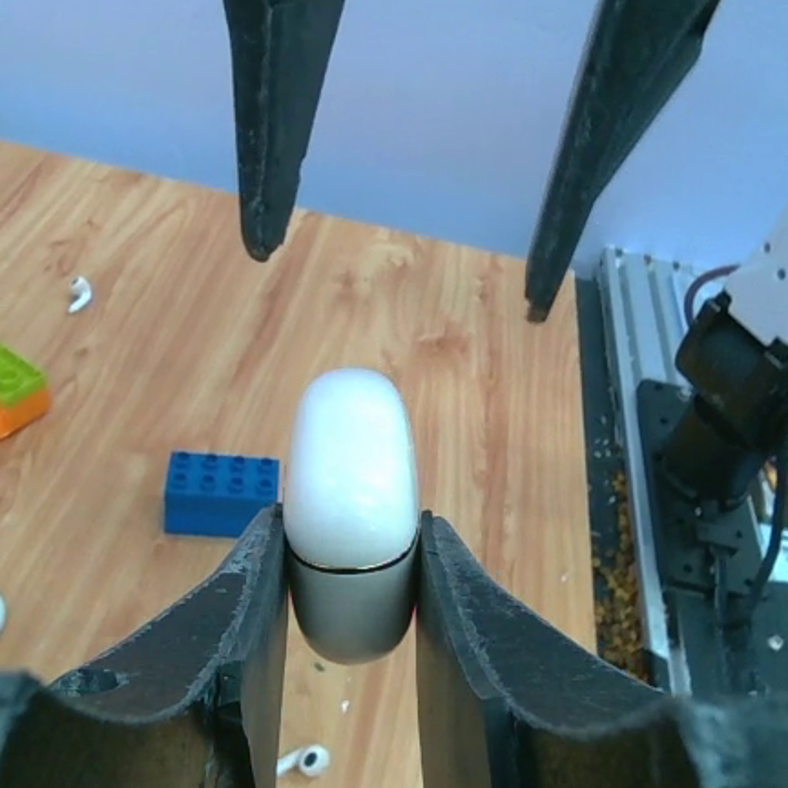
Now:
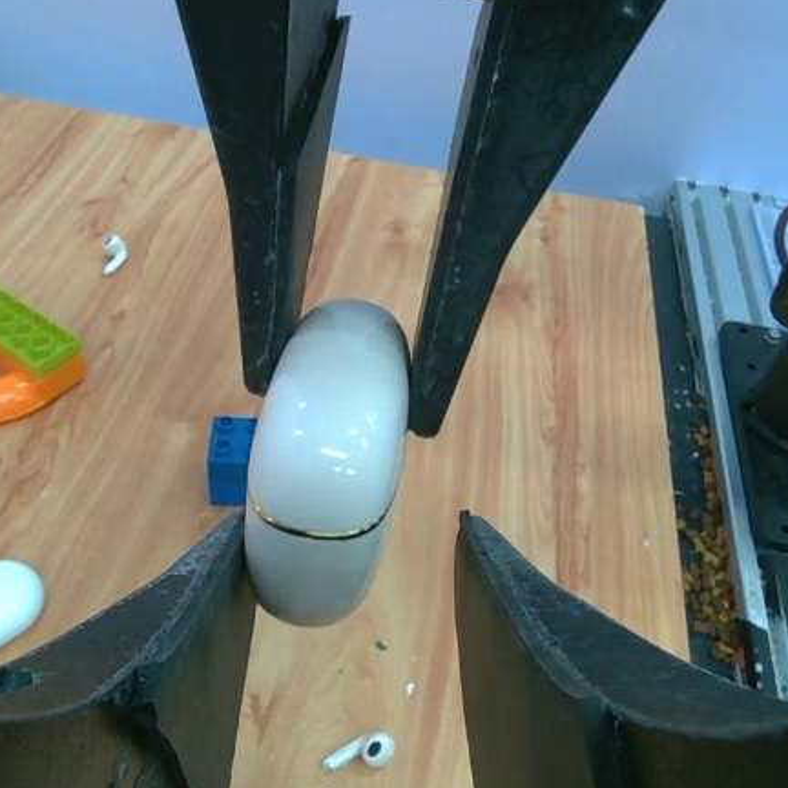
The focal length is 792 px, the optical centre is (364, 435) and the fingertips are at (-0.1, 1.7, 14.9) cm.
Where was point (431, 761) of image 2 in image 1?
[362, 771]
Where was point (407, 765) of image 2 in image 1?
[340, 774]
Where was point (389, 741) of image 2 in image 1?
[324, 752]
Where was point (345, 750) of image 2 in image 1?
[284, 761]
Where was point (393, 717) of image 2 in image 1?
[328, 732]
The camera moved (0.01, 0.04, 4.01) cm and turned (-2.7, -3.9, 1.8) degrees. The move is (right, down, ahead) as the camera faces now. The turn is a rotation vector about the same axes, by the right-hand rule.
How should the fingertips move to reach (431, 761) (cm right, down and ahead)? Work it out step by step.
In image 1: (362, 771)
Lens distortion: small
With the camera's turn undone = (362, 771) rotated by (2.7, 3.9, -1.8) degrees = (425, 728)
Shift in y = 728 - 761 = -33 px
Pixels from centre = 728 - 435 = 293 px
Depth = (focal length * move down - pixels from centre * move ahead) / shift = (792 * 0.04 - 293 * 4.01) / (-33) = (31.68 - 1174.93) / (-33) = -1143.25 / (-33) = 34.6 cm
Right of the camera = (x - centre x) * depth / focal length = (431 - 364) * 34.6 / 792 = 2.9 cm
Down from the camera = (y - centre y) * depth / focal length = (761 - 435) * 34.6 / 792 = 14.2 cm
From the fingertips = (right, down, depth) - fingertips = (2.9, 14.2, 34.6) - (-0.1, 1.7, 14.9) = (3.0, 12.5, 19.7) cm
Between the fingers? no
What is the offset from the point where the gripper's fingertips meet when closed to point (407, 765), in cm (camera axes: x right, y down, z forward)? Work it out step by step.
In image 1: (340, 774)
Lens distortion: small
With the camera's turn undone = (340, 774) rotated by (2.7, 3.9, -1.8) degrees = (404, 731)
Shift in y = 731 - 765 = -34 px
Pixels from centre = 731 - 435 = 296 px
Depth = (focal length * move down - pixels from centre * move ahead) / shift = (792 * 0.04 - 296 * 4.01) / (-34) = (31.68 - 1186.96) / (-34) = -1155.28 / (-34) = 34.0 cm
Right of the camera = (x - centre x) * depth / focal length = (407 - 364) * 34.0 / 792 = 1.8 cm
Down from the camera = (y - centre y) * depth / focal length = (765 - 435) * 34.0 / 792 = 14.2 cm
From the fingertips = (right, down, depth) - fingertips = (1.8, 14.2, 34.0) - (-0.1, 1.7, 14.9) = (1.9, 12.5, 19.1) cm
Between the fingers? no
